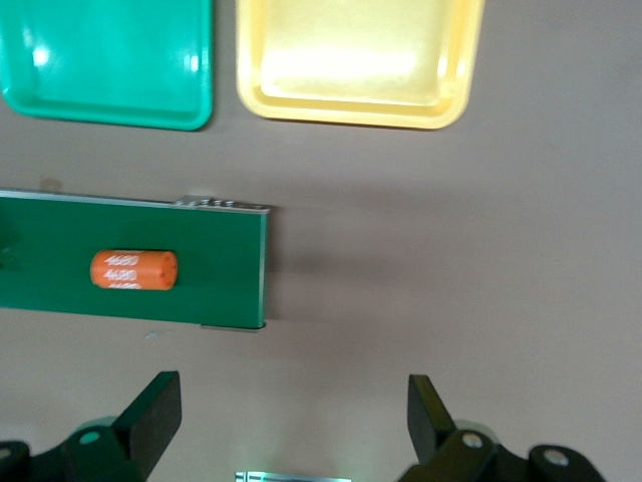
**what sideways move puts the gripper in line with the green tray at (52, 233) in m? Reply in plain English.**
The left-right offset of the green tray at (52, 233) with respect to the end effector is 0.314 m left.

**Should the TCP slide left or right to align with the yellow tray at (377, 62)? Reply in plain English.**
To line up with the yellow tray at (377, 62), the gripper must shift right.

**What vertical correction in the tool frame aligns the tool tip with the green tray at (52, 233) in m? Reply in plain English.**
In the tool frame, the up-or-down offset from the tool line to the green tray at (52, 233) is 0.035 m up.

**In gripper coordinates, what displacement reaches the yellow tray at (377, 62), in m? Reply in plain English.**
The fingertips will meet the yellow tray at (377, 62) after a gripper-frame move of 0.078 m right, 0.238 m up and 0.326 m forward.

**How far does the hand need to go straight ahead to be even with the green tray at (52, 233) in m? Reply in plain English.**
Along the gripper's pointing direction, the green tray at (52, 233) lies ahead of the fingertips by 0.311 m.

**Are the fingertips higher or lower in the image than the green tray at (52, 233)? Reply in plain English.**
The fingertips are lower in the image.

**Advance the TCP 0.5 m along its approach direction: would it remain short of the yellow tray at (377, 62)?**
No

